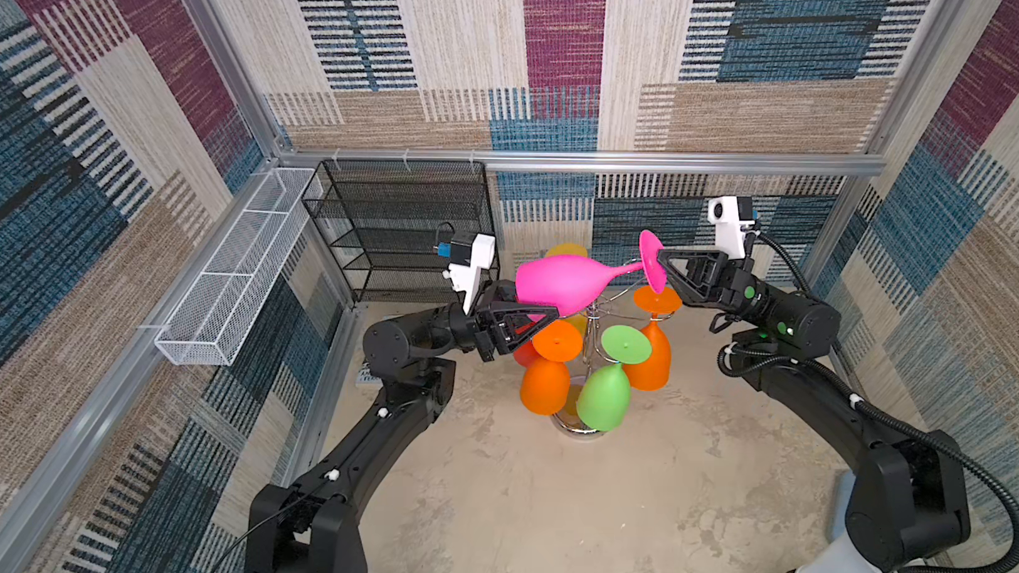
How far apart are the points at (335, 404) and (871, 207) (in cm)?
122.5
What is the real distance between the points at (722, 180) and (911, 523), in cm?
78.7
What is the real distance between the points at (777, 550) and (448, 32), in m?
1.050
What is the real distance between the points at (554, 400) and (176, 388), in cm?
56.6
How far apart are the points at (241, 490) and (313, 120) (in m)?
0.695
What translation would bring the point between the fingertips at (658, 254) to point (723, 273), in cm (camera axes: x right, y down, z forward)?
8.0, 2.3, -0.2
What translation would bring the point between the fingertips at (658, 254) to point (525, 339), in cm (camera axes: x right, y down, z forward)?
-16.2, 10.4, -0.8
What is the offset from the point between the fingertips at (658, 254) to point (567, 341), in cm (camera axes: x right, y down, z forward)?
-10.9, 10.8, 11.9
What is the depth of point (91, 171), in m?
0.581
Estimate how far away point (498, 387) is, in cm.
105.4
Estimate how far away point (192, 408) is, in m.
0.737
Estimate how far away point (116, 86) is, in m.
0.617
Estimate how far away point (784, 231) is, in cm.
115.5
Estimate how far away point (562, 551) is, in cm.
83.0
